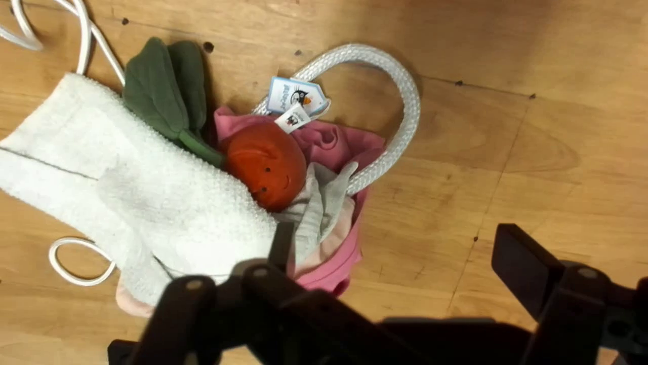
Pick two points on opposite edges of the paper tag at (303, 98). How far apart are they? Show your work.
True span ≈ 5.3 cm
Endpoints: (268, 93), (328, 103)
Apparent span = √((328 - 268)² + (103 - 93)²) = 61 px
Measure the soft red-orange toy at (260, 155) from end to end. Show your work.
True span ≈ 6.7 cm
Endpoints: (237, 132), (298, 193)
Apparent span = √((298 - 237)² + (193 - 132)²) = 86 px
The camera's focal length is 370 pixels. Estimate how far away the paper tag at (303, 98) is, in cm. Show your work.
Distance = focal length · true span / apparent span = 370 · 5.3 / 61 = 32.1 cm
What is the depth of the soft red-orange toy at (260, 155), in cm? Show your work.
Distance = focal length · true span / apparent span = 370 · 6.7 / 86 = 28.8 cm
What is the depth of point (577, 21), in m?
0.306
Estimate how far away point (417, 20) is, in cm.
30.8
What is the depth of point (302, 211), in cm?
28.3
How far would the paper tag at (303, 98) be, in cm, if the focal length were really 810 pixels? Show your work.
Distance = focal length · true span / apparent span = 810 · 5.3 / 61 = 70.4 cm
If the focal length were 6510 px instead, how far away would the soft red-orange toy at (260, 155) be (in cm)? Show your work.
Distance = focal length · true span / apparent span = 6510 · 6.7 / 86 = 507.2 cm
